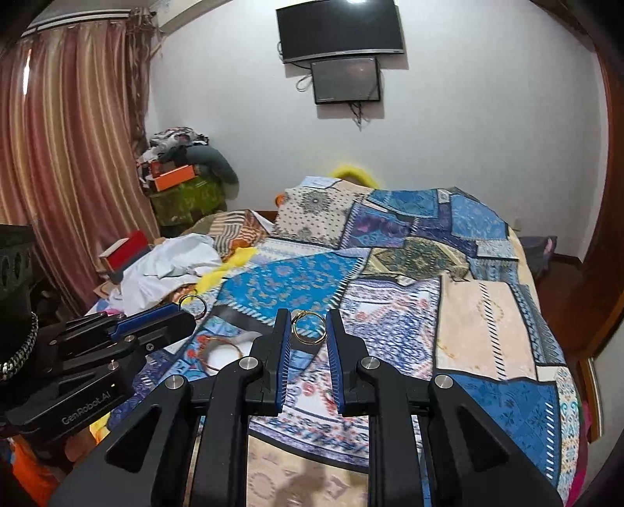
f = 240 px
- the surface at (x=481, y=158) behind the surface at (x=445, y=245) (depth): 22.4 inches
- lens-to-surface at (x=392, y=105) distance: 44.5 inches
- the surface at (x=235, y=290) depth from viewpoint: 16.7 inches
